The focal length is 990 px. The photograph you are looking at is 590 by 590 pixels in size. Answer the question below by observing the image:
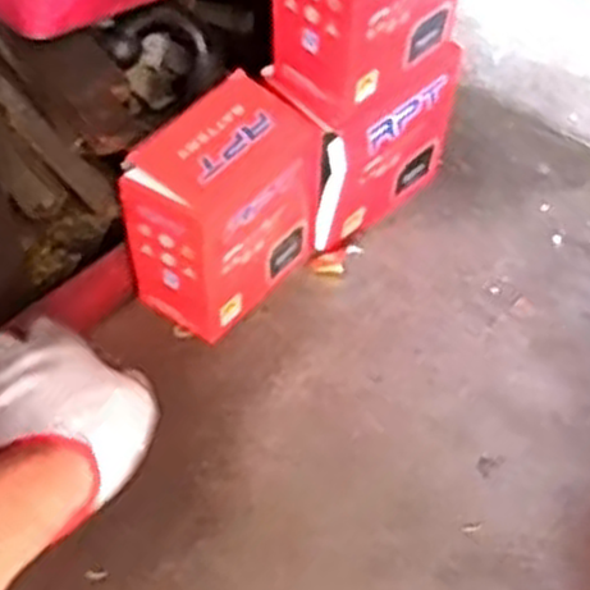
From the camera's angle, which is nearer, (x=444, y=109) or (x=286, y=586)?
(x=286, y=586)

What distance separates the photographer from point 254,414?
725 mm

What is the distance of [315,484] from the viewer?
0.69 metres

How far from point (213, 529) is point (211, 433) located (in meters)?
0.07

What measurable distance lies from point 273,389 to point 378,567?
0.16m

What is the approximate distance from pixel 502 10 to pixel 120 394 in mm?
576

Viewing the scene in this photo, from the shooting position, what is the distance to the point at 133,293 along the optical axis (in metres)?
0.78

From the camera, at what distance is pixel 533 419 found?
73.0 centimetres

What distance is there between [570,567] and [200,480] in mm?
256

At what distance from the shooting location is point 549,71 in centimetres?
91.0

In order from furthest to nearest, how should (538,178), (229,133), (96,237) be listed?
(538,178)
(96,237)
(229,133)

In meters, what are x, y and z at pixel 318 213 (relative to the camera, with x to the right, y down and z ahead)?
(0.018, -0.065, 0.781)

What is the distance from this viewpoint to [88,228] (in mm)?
780

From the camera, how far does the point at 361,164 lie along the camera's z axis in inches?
30.00

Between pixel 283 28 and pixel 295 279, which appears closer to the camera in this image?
pixel 283 28

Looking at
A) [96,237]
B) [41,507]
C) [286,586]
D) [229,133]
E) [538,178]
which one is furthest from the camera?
[538,178]

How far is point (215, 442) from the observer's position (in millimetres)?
708

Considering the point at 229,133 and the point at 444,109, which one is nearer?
the point at 229,133

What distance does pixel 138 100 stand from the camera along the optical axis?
0.83 m

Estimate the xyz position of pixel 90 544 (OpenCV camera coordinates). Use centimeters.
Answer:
(-13.7, 16.6, 65.8)

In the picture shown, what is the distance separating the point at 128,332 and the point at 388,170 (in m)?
0.25

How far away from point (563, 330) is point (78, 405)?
1.467ft

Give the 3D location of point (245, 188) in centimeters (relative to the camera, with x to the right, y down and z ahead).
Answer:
(-3.5, -7.5, 69.9)
